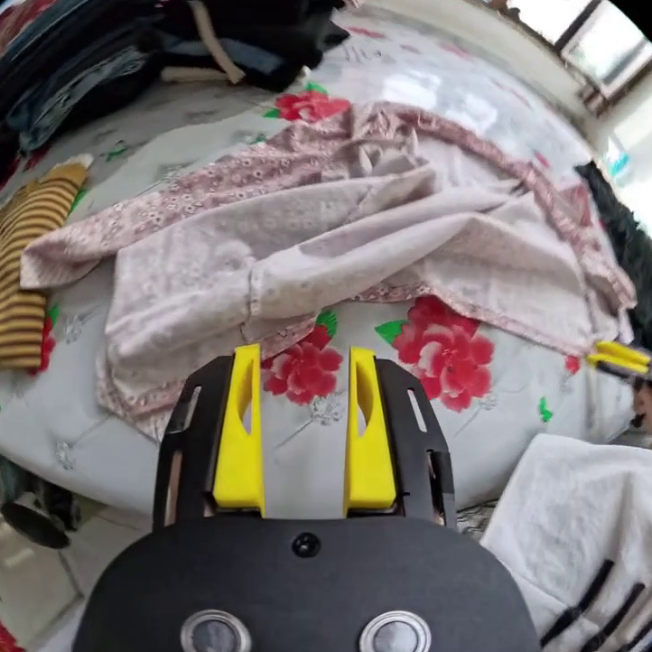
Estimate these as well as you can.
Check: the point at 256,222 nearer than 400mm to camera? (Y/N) Y
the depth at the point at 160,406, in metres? 0.20m
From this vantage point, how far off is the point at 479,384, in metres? 0.26m
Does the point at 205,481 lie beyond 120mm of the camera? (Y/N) N
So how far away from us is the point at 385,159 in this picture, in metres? 0.29m
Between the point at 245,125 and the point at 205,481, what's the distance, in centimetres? 45cm
